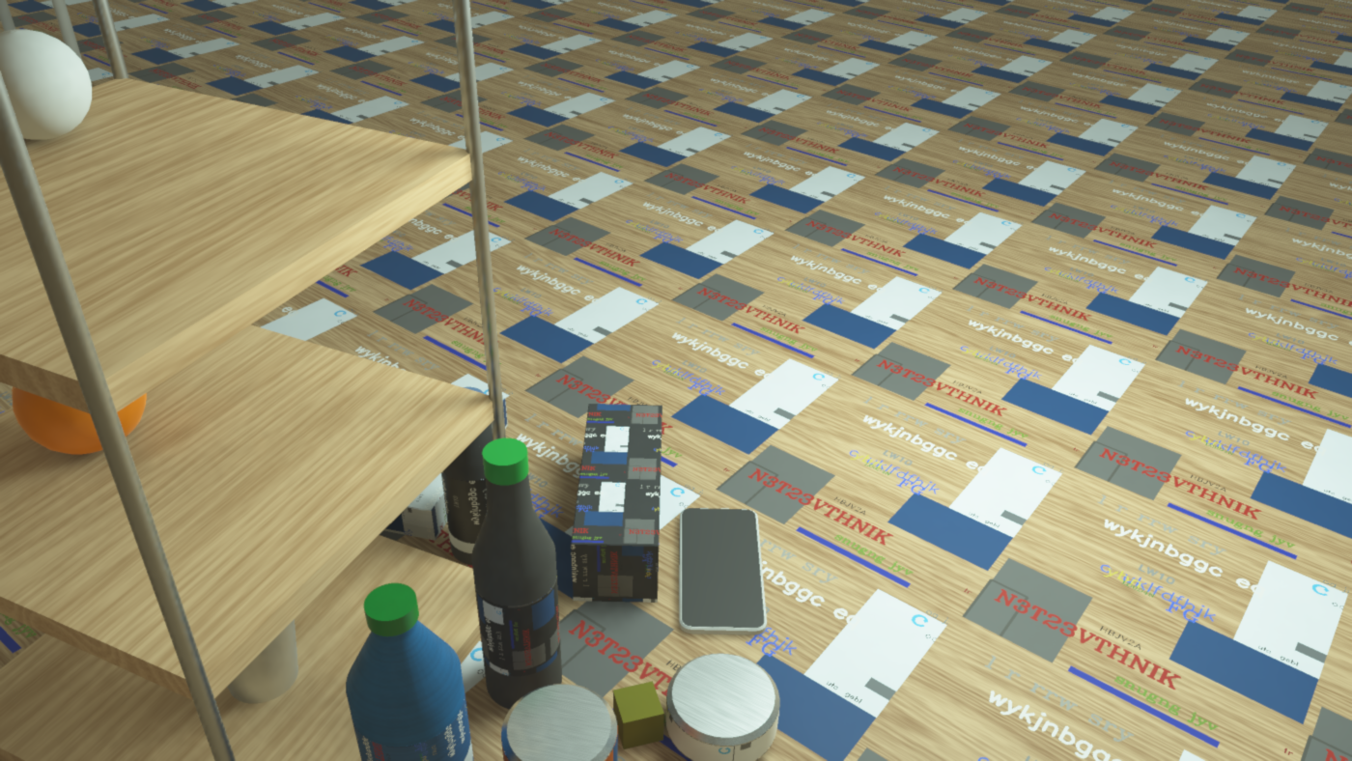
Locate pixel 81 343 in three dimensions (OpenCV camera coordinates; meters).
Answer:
(-0.247, -0.015, 0.435)

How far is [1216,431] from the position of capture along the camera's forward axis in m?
1.134

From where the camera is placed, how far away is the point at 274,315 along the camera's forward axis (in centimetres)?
128.2

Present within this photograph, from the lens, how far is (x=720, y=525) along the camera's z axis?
3.208 ft

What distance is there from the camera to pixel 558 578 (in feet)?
3.043

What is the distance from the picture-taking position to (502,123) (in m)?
1.829

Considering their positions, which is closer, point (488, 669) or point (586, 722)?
point (586, 722)

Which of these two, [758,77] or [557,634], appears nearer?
[557,634]

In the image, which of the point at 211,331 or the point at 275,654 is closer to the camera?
the point at 211,331

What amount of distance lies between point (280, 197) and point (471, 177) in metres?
0.123

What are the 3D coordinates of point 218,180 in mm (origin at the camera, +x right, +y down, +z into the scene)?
(-275, -120, 630)

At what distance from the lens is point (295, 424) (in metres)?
0.753

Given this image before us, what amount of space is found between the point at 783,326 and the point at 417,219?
57.4 cm

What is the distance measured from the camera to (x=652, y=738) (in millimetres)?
786

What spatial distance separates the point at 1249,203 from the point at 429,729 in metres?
1.520

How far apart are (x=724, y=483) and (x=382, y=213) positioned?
0.525 meters

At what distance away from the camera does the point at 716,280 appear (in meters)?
1.383
